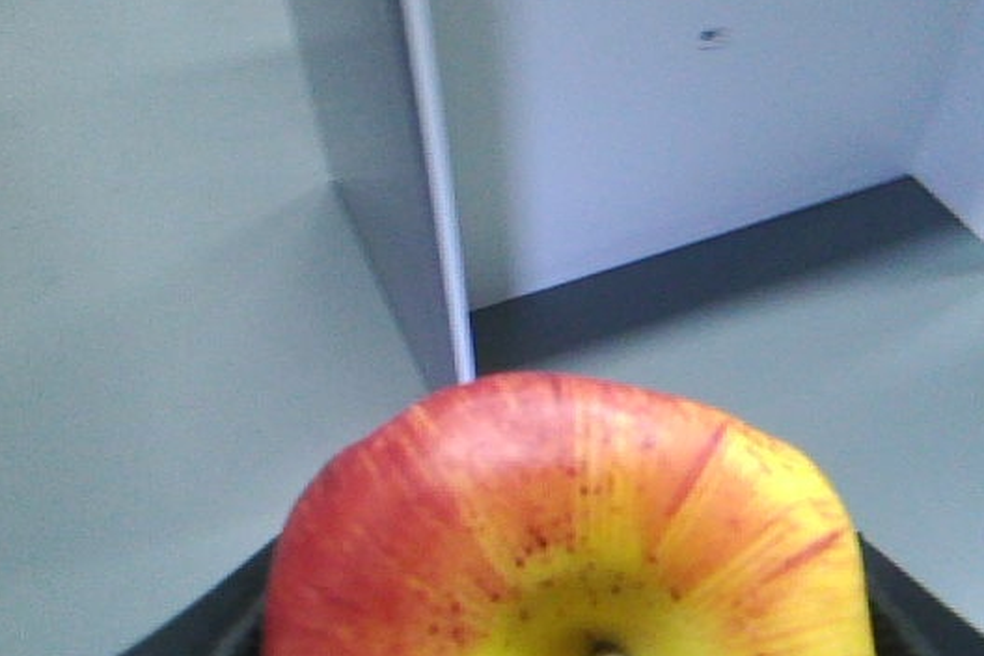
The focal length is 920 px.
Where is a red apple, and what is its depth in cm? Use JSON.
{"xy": [573, 617], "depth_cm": 8.9}
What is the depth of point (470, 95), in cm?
131.8
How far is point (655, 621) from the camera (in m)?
0.089
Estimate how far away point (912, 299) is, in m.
1.704
